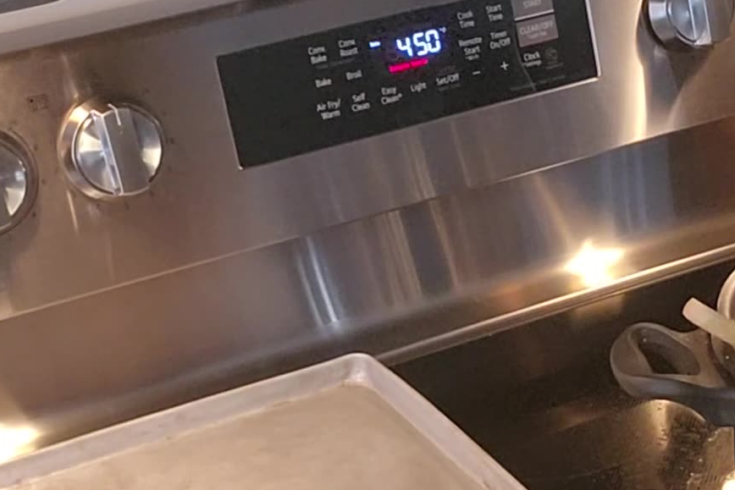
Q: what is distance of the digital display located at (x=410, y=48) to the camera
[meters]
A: About 1.445 meters.
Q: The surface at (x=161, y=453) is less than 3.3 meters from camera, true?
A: yes
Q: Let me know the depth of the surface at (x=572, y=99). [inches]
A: The camera is 59.4 inches from the surface at (x=572, y=99).
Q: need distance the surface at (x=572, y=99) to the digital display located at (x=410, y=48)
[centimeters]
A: About 14.5 centimeters apart.
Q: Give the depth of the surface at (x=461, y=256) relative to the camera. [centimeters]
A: It's 156.9 centimeters away.
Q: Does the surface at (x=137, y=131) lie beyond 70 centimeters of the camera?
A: yes
